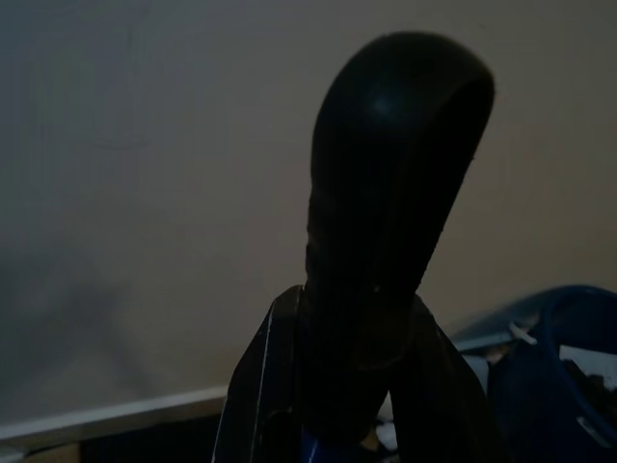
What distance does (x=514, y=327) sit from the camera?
59.8 centimetres

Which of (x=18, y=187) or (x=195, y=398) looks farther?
(x=195, y=398)

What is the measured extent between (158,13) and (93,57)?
0.141 ft

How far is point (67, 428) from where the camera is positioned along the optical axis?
1.658 ft

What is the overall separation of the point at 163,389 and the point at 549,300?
553 mm

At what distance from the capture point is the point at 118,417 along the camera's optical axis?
20.73 inches

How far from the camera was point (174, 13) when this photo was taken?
0.674 feet

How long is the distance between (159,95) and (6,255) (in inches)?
7.04

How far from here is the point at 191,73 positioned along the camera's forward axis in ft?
0.754

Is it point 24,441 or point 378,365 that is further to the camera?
point 24,441

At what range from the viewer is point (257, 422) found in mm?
62

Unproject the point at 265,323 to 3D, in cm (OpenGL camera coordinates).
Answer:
(-0.9, -2.1, -8.3)

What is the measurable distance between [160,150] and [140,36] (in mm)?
74

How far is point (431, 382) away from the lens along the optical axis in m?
0.068

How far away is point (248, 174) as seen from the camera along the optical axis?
29.3 centimetres

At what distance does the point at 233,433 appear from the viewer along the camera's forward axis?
0.062m

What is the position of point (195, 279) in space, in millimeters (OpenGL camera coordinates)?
(-107, -50, -364)

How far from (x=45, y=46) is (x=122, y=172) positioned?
0.282 feet

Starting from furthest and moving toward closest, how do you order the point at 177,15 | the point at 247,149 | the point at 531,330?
the point at 531,330 > the point at 247,149 > the point at 177,15

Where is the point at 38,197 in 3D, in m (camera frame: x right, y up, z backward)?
(-0.184, 0.019, -0.263)

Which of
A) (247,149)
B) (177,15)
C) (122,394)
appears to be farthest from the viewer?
(122,394)

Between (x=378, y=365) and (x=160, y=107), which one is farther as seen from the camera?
(x=160, y=107)

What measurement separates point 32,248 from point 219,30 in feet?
0.709
